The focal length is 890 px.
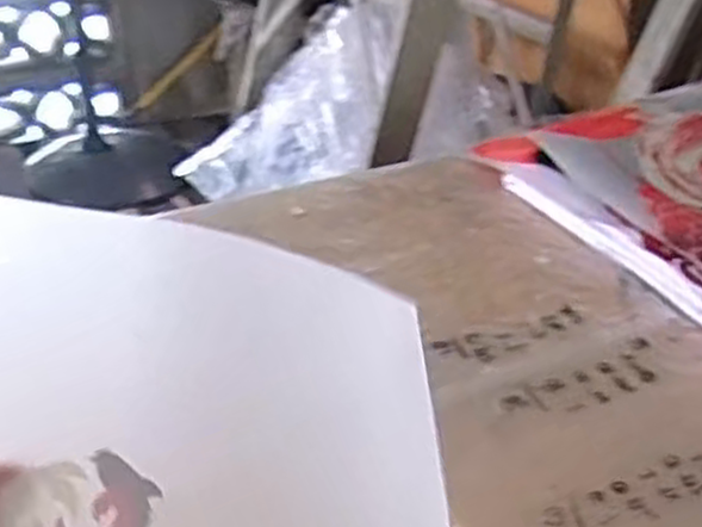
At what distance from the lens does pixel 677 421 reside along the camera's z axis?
51.7cm

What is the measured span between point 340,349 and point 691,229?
0.39 metres

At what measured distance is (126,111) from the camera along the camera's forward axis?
2.57 m

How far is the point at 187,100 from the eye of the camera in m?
2.59

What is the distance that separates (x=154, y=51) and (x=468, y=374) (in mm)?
2093

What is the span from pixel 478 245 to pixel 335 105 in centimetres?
82.3

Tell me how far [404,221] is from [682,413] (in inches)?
10.50

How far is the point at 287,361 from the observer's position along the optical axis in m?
0.29

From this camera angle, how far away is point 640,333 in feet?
1.92

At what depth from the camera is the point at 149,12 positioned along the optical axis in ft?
7.84

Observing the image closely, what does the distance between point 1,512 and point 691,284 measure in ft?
1.56

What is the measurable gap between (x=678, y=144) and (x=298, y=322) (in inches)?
21.25

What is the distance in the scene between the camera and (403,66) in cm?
130.1

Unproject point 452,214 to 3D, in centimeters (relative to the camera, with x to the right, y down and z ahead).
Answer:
(8.3, -3.8, 71.7)

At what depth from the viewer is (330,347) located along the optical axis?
305 mm

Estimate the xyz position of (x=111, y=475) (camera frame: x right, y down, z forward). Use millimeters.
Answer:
(-63, 57, 238)

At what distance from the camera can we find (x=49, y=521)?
23.2 centimetres

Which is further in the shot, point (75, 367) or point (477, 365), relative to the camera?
point (477, 365)

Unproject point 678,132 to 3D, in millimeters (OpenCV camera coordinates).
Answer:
(280, -110, 750)
